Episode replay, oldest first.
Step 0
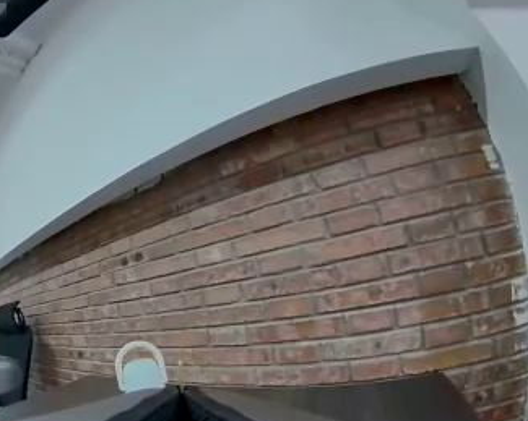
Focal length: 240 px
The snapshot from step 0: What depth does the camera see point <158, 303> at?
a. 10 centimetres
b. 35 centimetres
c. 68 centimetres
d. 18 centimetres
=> c. 68 centimetres
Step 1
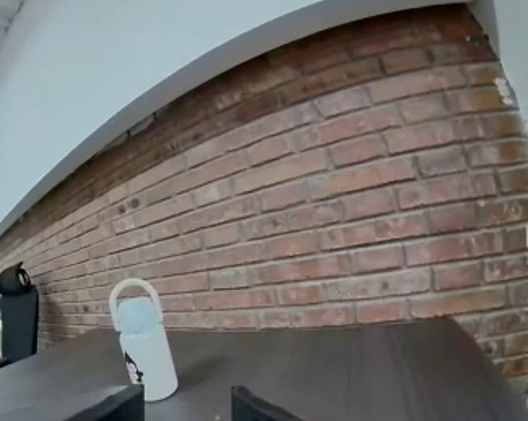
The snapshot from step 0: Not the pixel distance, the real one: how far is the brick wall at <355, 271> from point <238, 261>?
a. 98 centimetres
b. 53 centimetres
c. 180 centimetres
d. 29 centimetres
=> d. 29 centimetres
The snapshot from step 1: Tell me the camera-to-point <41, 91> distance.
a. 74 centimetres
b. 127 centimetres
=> a. 74 centimetres
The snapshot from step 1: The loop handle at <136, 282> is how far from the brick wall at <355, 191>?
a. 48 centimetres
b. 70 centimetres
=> a. 48 centimetres
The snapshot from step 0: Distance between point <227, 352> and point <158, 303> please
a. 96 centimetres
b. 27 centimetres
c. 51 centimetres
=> b. 27 centimetres
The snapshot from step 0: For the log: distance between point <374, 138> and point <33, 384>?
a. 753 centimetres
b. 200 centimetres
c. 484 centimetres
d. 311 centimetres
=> b. 200 centimetres
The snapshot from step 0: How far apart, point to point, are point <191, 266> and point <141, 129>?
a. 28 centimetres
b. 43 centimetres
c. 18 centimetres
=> b. 43 centimetres
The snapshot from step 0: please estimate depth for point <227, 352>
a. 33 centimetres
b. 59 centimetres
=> b. 59 centimetres
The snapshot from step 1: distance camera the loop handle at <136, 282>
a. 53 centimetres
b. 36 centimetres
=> b. 36 centimetres
